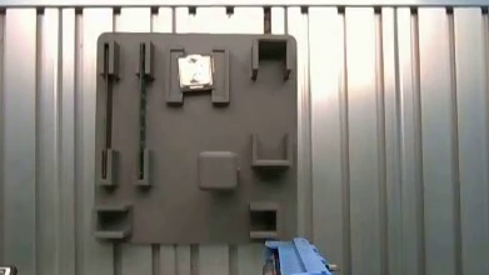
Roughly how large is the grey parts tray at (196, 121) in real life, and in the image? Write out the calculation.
Actual span ≈ 21.4 cm
Edge pixels: (195, 242), (197, 35)
Apparent span = sqrt((197 - 195)^2 + (242 - 35)^2) = 207 px
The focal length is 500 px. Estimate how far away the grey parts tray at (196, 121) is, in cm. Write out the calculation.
Depth = focal length * actual span / apparent span = 500 * 21.4 / 207 = 51.7 cm
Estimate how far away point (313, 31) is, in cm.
53.2
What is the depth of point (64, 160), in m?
0.513
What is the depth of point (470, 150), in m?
0.533
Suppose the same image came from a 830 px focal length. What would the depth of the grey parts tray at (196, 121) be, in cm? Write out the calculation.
Depth = focal length * actual span / apparent span = 830 * 21.4 / 207 = 85.8 cm
